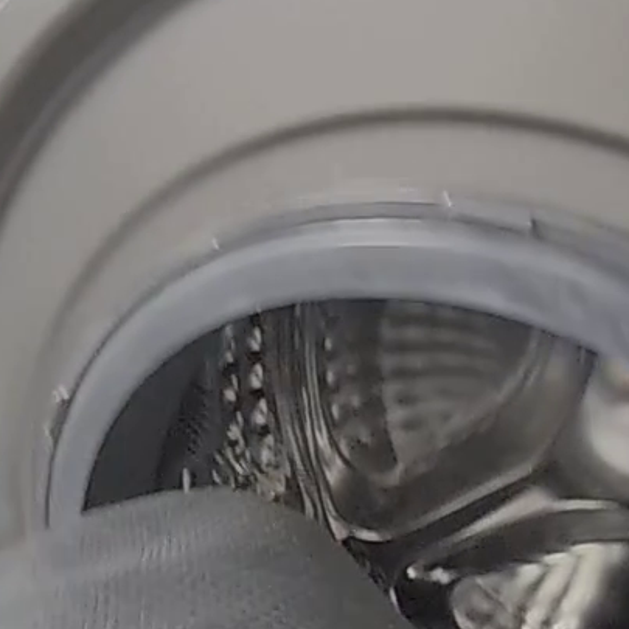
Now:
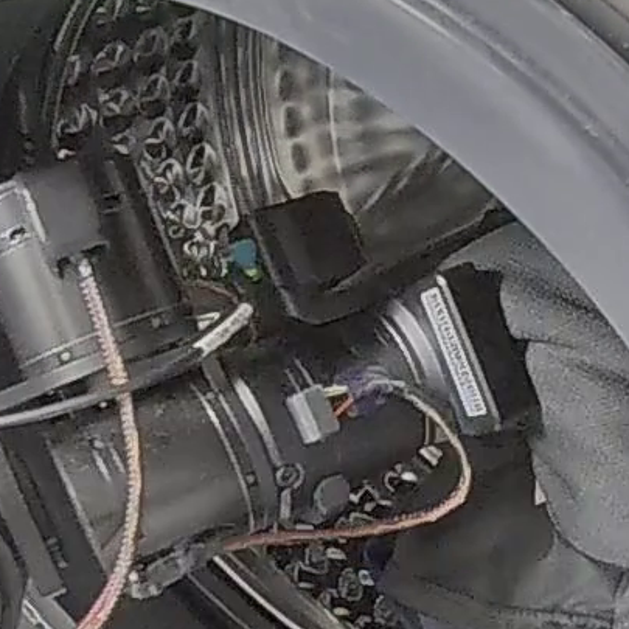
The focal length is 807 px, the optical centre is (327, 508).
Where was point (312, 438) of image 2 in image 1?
moved
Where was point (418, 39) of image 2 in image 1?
out of view
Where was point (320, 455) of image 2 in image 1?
moved
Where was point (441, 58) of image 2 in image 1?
out of view
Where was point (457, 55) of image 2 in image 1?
out of view
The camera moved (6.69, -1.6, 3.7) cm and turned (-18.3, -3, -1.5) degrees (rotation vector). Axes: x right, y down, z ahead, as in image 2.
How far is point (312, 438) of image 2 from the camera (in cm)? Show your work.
Match in image 1: it moved, so can't triangulate
Estimated depth ≈ 22.3 cm
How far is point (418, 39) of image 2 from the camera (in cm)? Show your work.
Match in image 1: out of view, so can't triangulate
Estimated depth ≈ 8.3 cm
